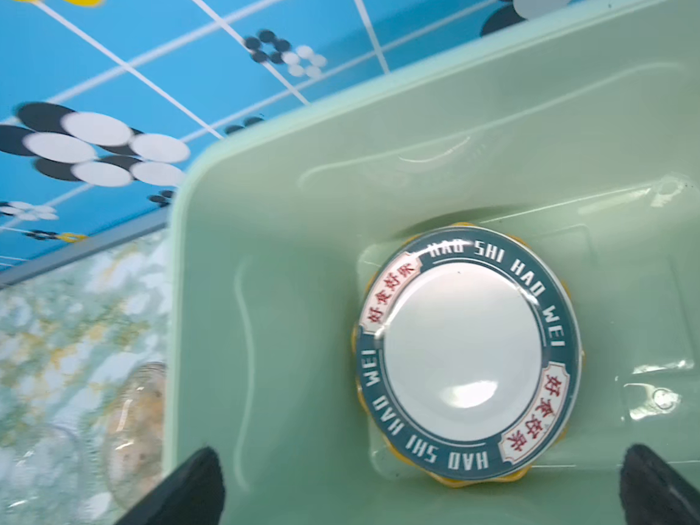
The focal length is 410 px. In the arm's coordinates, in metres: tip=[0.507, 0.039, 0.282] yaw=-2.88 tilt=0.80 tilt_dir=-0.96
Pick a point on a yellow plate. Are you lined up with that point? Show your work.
Yellow plate: pixel (457, 477)
Where the gripper would land, going straight down: (513, 397)
Error right in the image ≈ -0.043 m
Error up in the image ≈ -0.052 m
Image right, in the arm's axes = (cos(yaw), sin(yaw)) = (cos(-2.88), sin(-2.88)) = (-0.966, -0.259)
Image up, in the arm's axes = (-sin(yaw), cos(yaw)) = (0.259, -0.966)
Move = error right × image right + error up × image up = -0.043 × (-0.966, -0.259) + (-0.052) × (0.259, -0.966) = (0.028, 0.061) m
Target = tip + move = (0.507, 0.039) + (0.028, 0.061) = (0.535, 0.100) m
Length of the move = √(0.028² + 0.061²) = 0.067 m
Lined up (within 0.02 m)? 0.067 ≥ 0.02, so no
